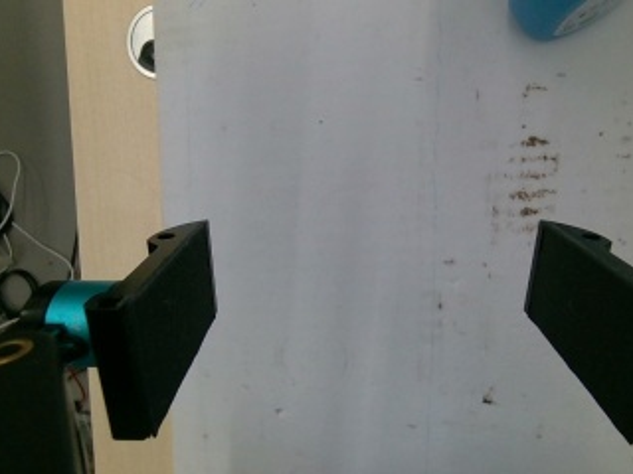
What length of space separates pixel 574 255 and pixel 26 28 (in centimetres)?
137.2

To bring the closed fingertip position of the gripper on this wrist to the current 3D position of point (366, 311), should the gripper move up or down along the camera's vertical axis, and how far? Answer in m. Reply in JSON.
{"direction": "down", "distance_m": 0.046}

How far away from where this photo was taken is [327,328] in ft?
1.039

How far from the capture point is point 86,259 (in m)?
0.380

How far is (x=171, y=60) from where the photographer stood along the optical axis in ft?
1.038

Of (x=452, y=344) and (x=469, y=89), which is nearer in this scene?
(x=469, y=89)

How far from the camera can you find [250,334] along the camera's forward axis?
0.331 m

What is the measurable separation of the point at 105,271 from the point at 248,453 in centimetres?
19.4

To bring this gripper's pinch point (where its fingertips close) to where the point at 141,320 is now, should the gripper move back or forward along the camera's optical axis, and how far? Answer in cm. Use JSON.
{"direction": "back", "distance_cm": 4.0}

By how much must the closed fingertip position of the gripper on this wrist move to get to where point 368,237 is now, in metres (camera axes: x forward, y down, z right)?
(0.189, -0.007, 0.023)

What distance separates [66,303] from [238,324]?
0.854ft

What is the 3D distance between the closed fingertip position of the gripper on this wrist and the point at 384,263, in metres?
0.192

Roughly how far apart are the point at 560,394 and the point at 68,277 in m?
1.201

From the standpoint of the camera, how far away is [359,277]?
0.307 meters

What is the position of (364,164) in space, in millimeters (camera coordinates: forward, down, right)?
(296, -50, 34)

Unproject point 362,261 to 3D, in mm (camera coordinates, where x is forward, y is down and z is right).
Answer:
(305, 18, 33)

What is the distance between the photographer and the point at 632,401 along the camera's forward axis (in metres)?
0.070

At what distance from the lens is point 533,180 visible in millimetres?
273

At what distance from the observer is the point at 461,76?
0.900 ft

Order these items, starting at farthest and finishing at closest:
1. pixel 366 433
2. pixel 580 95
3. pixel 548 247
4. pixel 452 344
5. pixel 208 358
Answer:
pixel 208 358 → pixel 366 433 → pixel 452 344 → pixel 580 95 → pixel 548 247

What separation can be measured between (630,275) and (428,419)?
269 mm

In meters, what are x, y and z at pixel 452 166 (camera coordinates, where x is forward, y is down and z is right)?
(0.283, -0.047, 0.091)

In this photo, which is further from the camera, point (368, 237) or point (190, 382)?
point (190, 382)

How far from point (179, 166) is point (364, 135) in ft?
0.463

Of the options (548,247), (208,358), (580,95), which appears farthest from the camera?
(208,358)

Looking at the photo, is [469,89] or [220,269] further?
[220,269]

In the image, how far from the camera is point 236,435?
0.345 m
